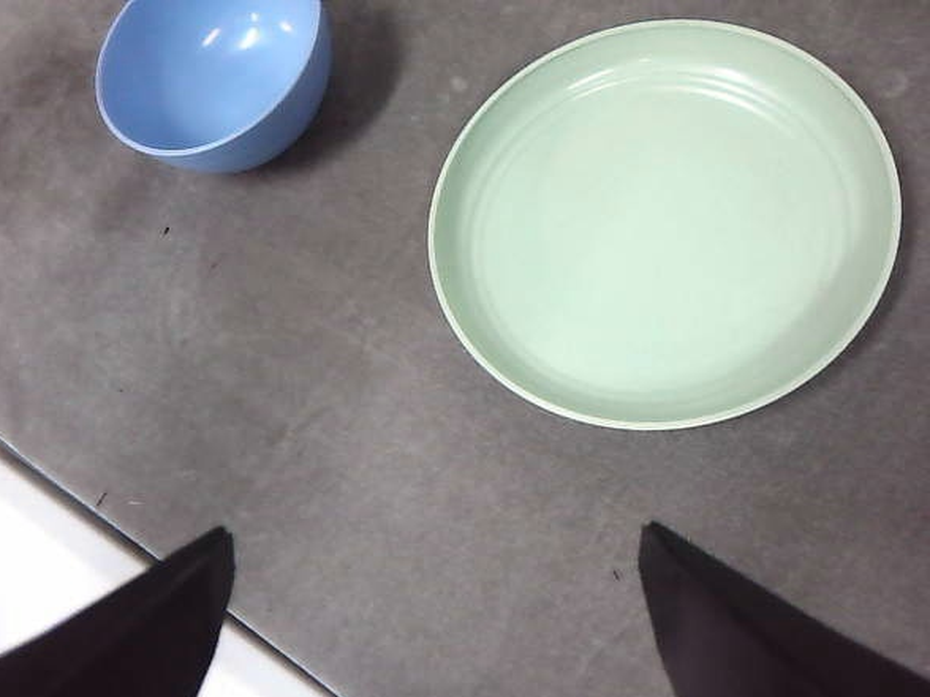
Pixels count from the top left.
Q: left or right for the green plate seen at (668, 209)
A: right
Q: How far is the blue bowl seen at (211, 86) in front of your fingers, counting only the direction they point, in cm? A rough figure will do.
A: approximately 37 centimetres
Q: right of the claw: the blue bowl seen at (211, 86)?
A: no
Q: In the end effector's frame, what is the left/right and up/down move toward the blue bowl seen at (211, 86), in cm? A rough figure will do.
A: left by 14 centimetres, up by 8 centimetres
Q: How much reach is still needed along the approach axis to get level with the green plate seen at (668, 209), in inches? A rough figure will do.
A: approximately 10 inches
